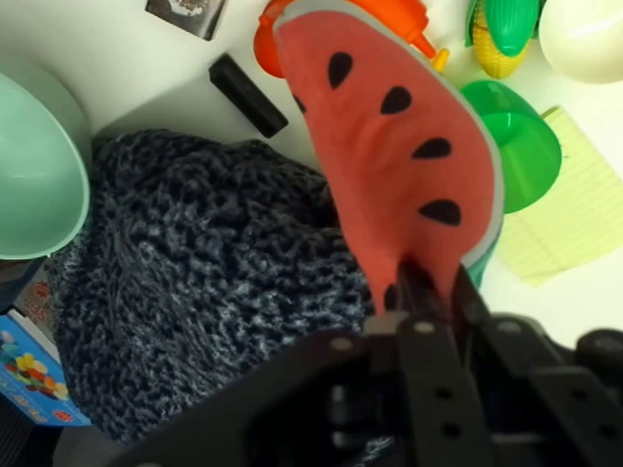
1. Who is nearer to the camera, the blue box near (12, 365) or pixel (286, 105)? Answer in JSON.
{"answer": "pixel (286, 105)"}
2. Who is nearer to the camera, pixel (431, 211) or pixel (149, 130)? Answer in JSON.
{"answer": "pixel (431, 211)"}
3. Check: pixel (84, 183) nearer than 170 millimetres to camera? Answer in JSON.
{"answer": false}
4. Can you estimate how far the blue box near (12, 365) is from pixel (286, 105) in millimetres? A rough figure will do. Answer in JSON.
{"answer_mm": 742}
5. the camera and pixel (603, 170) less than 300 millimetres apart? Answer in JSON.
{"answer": false}
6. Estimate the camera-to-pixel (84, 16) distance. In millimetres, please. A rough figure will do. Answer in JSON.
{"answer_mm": 430}
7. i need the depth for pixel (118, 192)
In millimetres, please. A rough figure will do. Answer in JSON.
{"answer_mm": 451}
